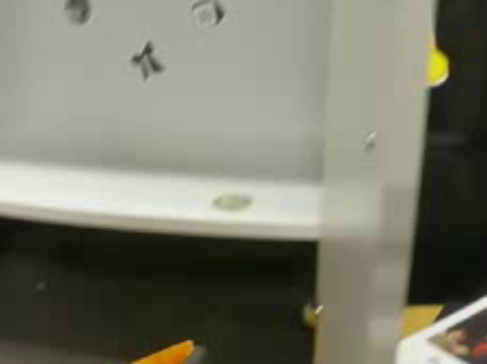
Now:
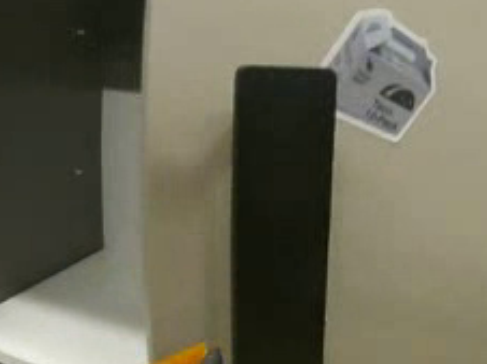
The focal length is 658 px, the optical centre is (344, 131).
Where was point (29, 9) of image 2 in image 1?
out of view
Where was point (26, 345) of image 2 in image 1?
out of view
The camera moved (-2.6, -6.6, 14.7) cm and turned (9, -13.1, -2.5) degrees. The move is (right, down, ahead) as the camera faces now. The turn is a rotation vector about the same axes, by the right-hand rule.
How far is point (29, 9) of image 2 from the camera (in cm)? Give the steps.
In image 1: out of view, so can't triangulate
Depth by eye ≈ 52.3 cm
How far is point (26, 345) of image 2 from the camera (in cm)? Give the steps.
In image 1: out of view, so can't triangulate
Depth by eye ≈ 44.1 cm
